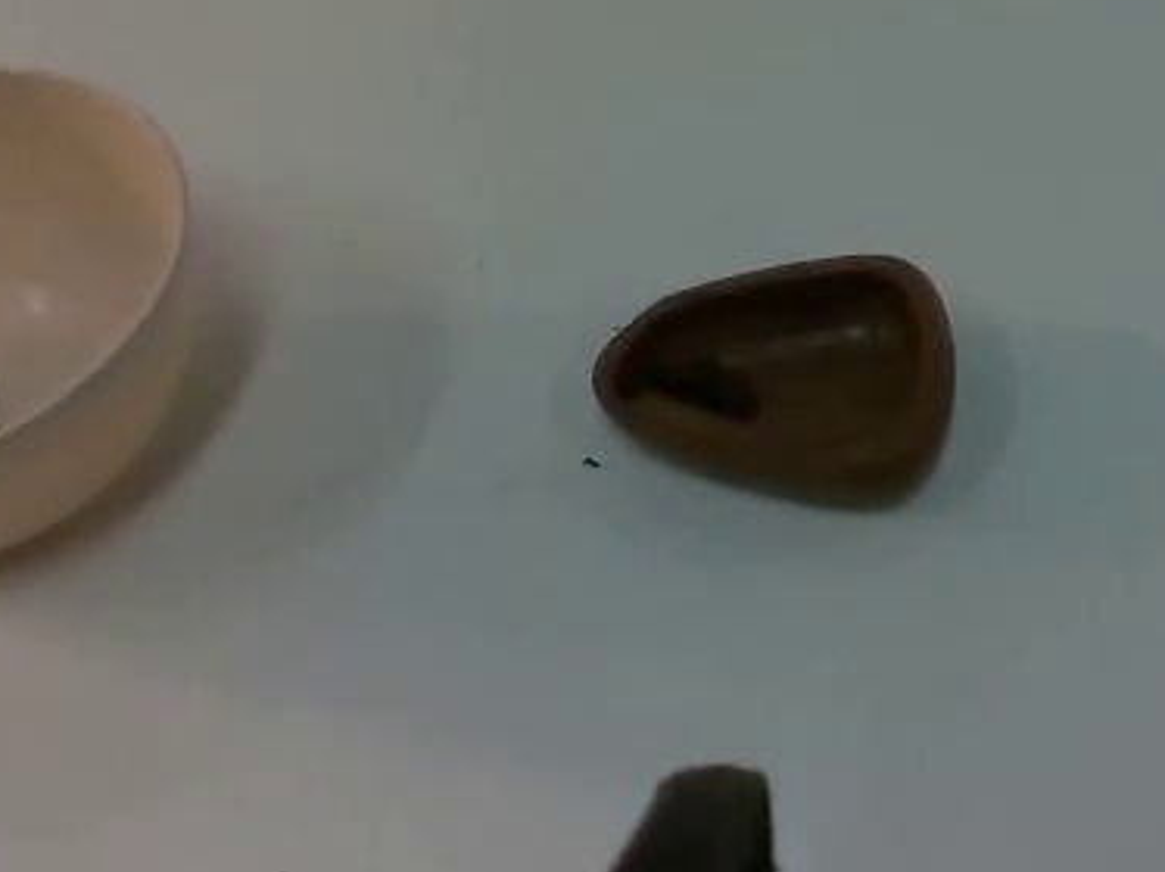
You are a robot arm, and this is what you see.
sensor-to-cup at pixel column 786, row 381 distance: 19.7 in
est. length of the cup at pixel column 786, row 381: 3.7 in
